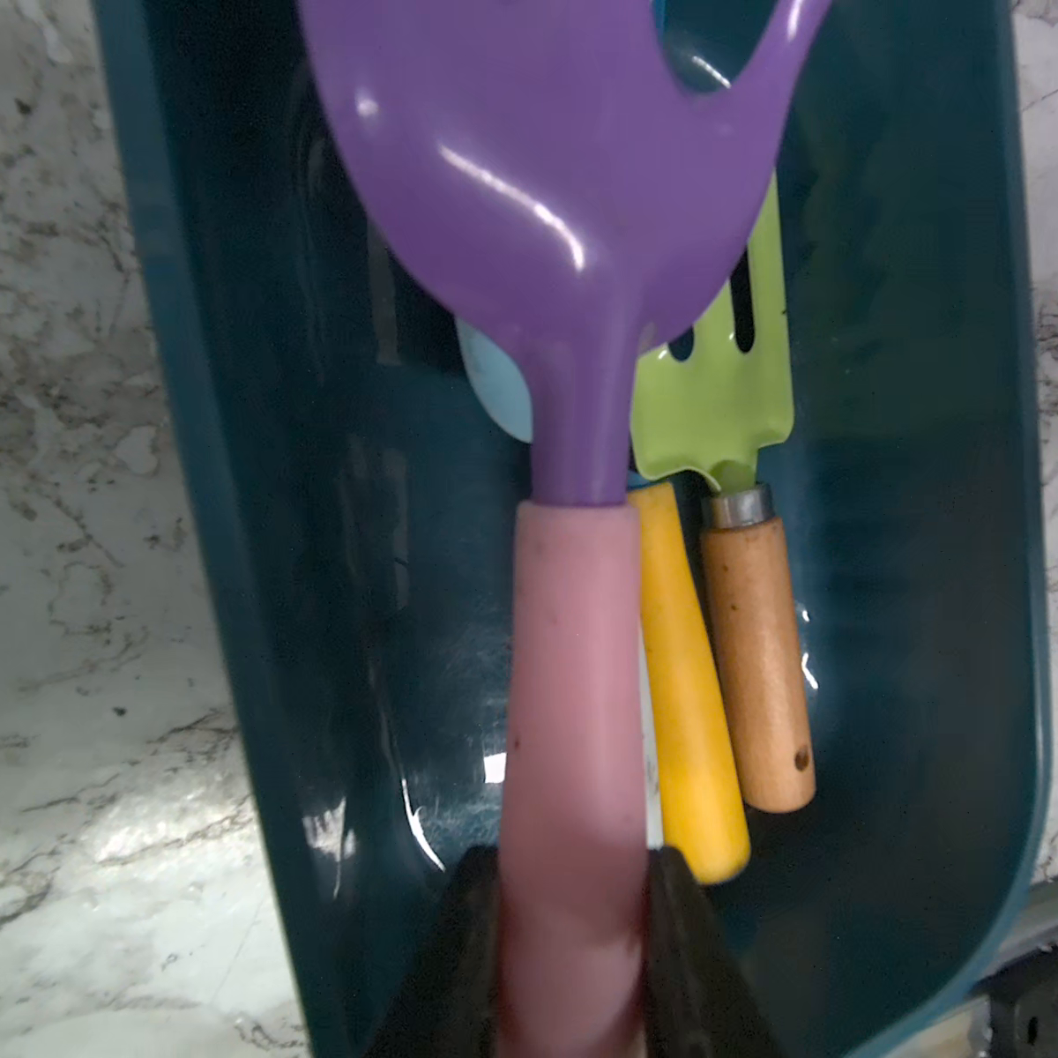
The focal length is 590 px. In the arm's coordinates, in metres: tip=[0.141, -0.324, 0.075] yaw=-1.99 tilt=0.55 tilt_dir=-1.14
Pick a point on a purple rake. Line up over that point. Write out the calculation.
Purple rake: pixel (540, 182)
Where the gripper would land: (471, 732)
Gap right in the picture ≈ -0.009 m, after correcting for the viewing angle (in raw pixels, the point is right of the landing spot)
Gap up in the picture ≈ 0.091 m
Picture right, in the arm's axes = (cos(yaw), sin(yaw)) = (cos(-1.99), sin(-1.99)) = (-0.407, -0.913)
Picture up, in the arm's axes = (-sin(yaw), cos(yaw)) = (0.913, -0.407)
Move = gap right × picture right + gap up × picture up = -0.009 × (-0.407, -0.913) + 0.091 × (0.913, -0.407) = (0.087, -0.029) m
New position = tip + move = (0.141, -0.324) + (0.087, -0.029) = (0.228, -0.353) m
Distance to move = √(0.087² + (-0.029)²) = 0.092 m
Lined up before the move (within 0.02 m)? 0.092 ≥ 0.02, so no
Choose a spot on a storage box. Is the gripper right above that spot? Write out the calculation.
Storage box: pixel (905, 594)
Where the gripper would land: (471, 732)
Gap right in the picture ≈ 0.111 m
Gap up in the picture ≈ 0.031 m
Picture right, in the arm's axes = (cos(yaw), sin(yaw)) = (cos(-1.99), sin(-1.99)) = (-0.407, -0.913)
Picture up, in the arm's axes = (-sin(yaw), cos(yaw)) = (0.913, -0.407)
Move = gap right × picture right + gap up × picture up = 0.111 × (-0.407, -0.913) + 0.031 × (0.913, -0.407) = (-0.017, -0.114) m
New position = tip + move = (0.141, -0.324) + (-0.017, -0.114) = (0.124, -0.438) m
Distance to move = √((-0.017)² + (-0.114)²) = 0.115 m
Lined up (within 0.02 m)? 0.115 ≥ 0.02, so no
